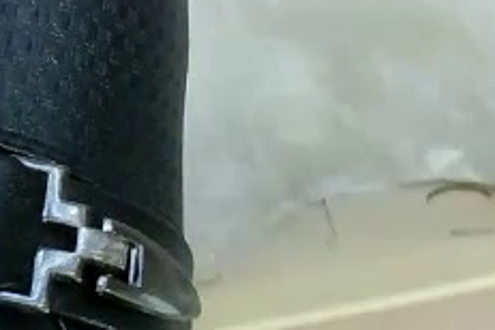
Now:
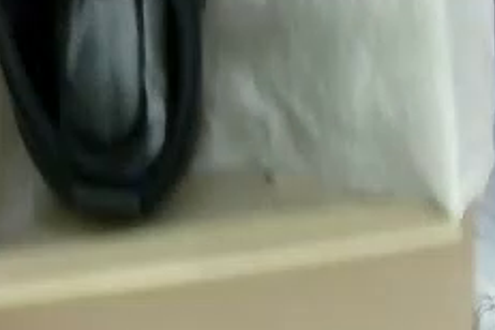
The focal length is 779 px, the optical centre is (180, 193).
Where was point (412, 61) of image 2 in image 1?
out of view
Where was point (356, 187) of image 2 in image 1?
out of view
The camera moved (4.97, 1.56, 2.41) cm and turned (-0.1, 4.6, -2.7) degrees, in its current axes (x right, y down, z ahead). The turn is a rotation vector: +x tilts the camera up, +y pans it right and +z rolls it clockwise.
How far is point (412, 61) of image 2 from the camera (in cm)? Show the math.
In image 1: out of view, so can't triangulate
Estimated depth ≈ 23.9 cm
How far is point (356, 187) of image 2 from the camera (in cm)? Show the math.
In image 1: out of view, so can't triangulate
Estimated depth ≈ 28.4 cm
